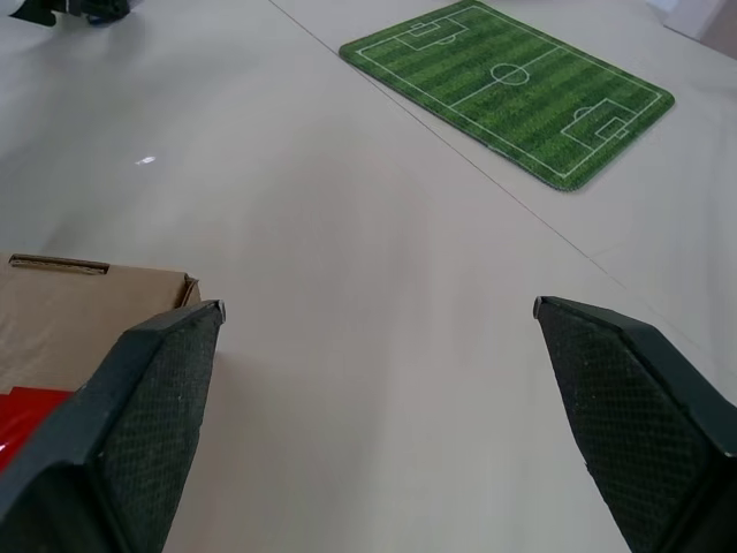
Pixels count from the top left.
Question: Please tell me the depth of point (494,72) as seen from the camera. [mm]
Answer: 366 mm

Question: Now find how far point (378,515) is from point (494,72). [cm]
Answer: 33.9 cm

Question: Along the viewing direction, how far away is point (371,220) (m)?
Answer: 0.259 m

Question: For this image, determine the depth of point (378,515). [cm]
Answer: 16.3 cm

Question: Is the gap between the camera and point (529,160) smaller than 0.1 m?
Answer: no

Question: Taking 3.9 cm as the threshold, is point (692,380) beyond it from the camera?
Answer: yes

